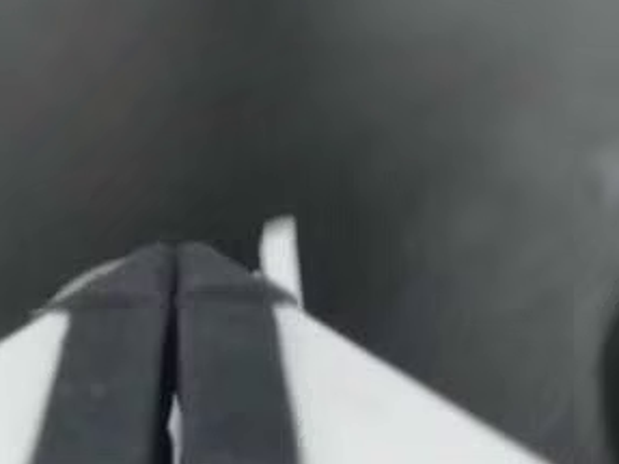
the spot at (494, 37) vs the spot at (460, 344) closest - the spot at (460, 344)
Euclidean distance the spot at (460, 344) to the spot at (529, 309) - 0.023 m
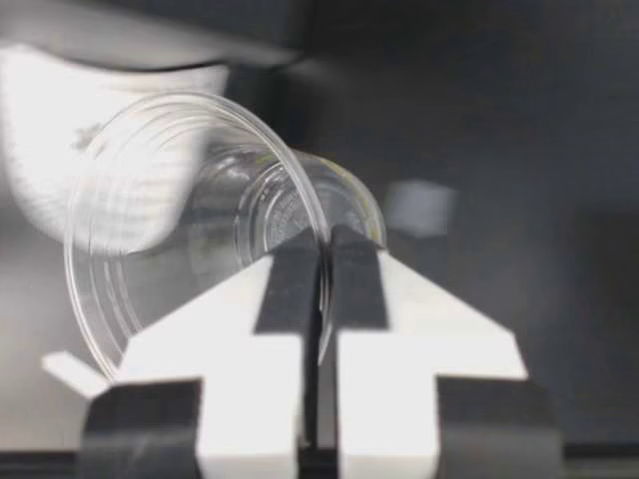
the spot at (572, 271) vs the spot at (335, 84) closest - the spot at (572, 271)
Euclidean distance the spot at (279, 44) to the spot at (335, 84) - 0.033 m
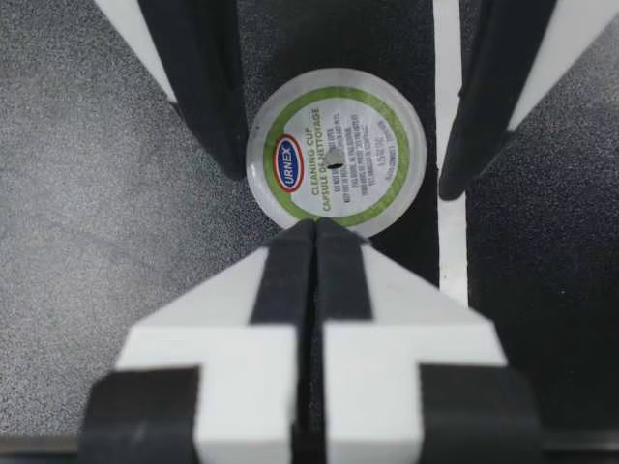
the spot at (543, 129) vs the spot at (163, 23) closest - the spot at (163, 23)
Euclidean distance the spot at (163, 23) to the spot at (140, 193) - 0.110 m
